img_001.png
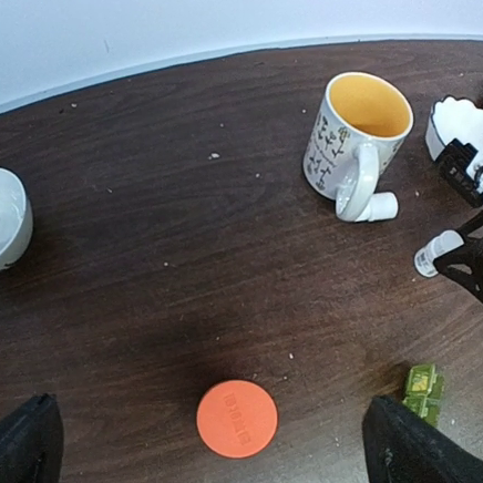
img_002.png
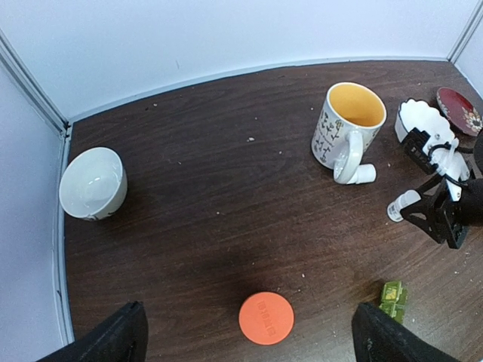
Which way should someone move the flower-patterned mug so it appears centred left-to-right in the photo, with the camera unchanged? left
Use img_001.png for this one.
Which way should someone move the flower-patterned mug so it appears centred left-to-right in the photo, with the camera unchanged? left
